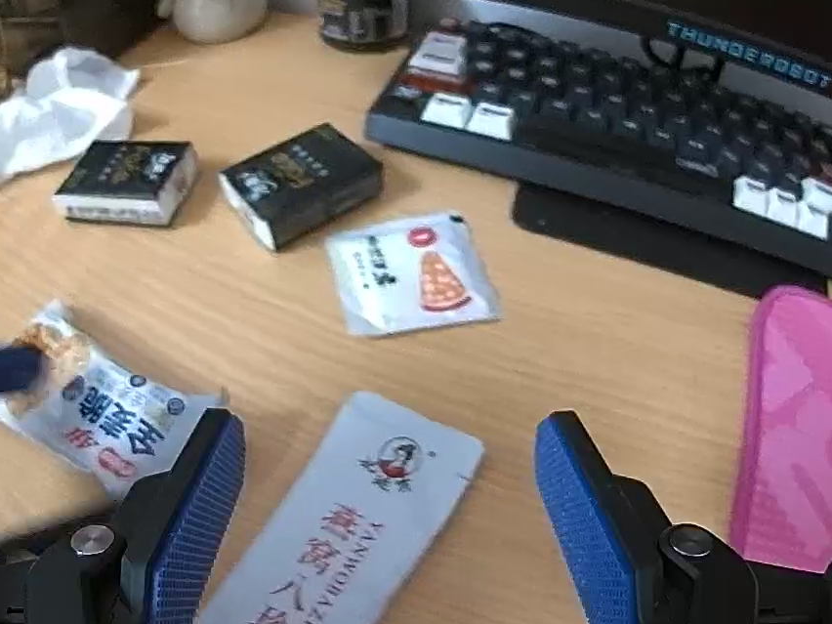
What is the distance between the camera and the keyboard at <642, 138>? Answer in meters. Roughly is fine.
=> 0.28
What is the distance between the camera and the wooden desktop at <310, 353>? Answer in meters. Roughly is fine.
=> 0.23
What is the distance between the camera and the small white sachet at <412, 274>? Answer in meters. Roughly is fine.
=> 0.25
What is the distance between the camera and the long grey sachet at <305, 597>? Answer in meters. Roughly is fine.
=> 0.16
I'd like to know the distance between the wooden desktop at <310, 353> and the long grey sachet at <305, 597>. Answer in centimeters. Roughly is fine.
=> 10
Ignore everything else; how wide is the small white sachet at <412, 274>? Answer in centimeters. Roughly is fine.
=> 6
